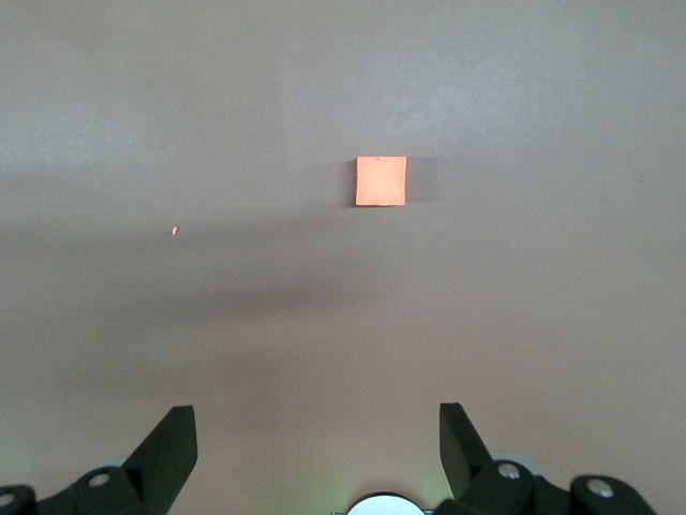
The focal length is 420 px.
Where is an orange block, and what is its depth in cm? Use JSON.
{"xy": [379, 172], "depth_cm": 52.9}
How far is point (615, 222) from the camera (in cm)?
56.6
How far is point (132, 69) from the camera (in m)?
0.555
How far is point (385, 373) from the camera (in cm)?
64.7
